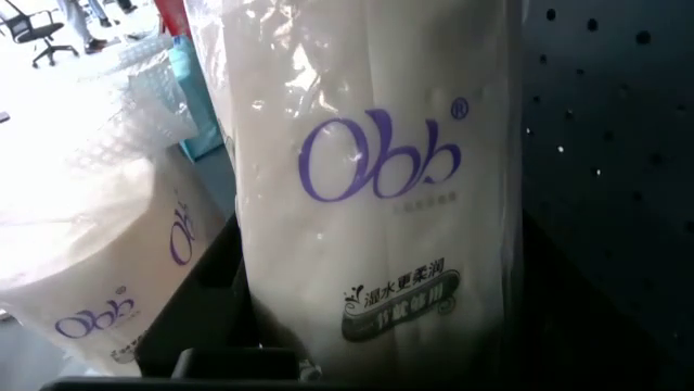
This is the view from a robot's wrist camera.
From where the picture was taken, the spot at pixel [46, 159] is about 16.7 cm away.
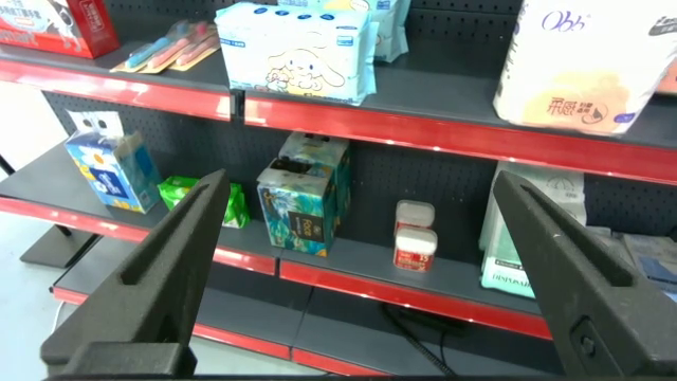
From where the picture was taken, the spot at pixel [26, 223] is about 146.1 cm away.
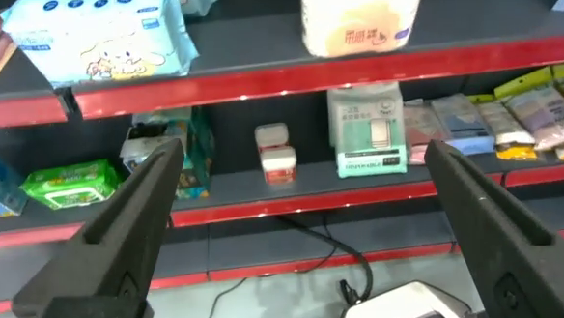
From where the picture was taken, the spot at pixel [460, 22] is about 48.7 cm away.
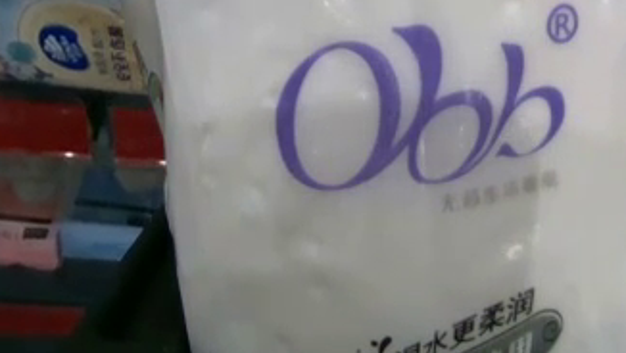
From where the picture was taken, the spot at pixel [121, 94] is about 41.5 cm away.
